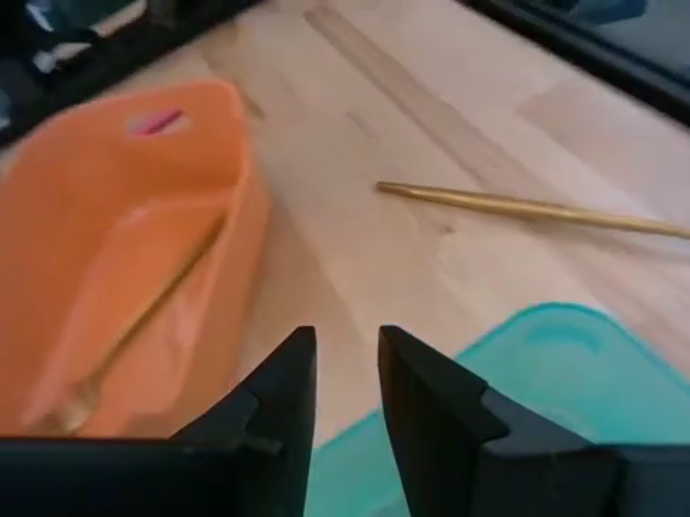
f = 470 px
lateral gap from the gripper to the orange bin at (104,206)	Left 14.1 cm
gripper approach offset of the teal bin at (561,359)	5.9 cm
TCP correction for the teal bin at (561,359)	Right 9.0 cm / down 4.1 cm
